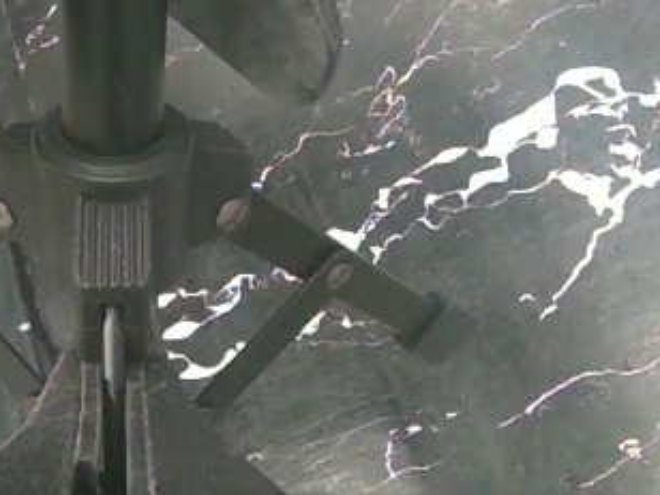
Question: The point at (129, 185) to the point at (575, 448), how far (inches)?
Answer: 8.9 inches

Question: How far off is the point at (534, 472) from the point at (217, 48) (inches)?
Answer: 8.4 inches

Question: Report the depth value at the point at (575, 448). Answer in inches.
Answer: 12.4 inches

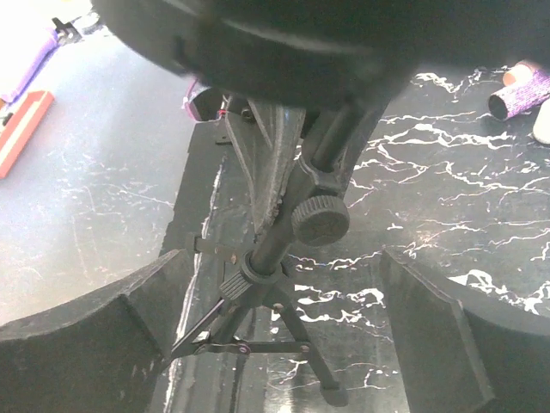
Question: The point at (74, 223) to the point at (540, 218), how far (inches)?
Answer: 22.8 inches

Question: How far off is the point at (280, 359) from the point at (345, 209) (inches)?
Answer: 10.1 inches

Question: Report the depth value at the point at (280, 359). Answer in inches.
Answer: 13.9 inches

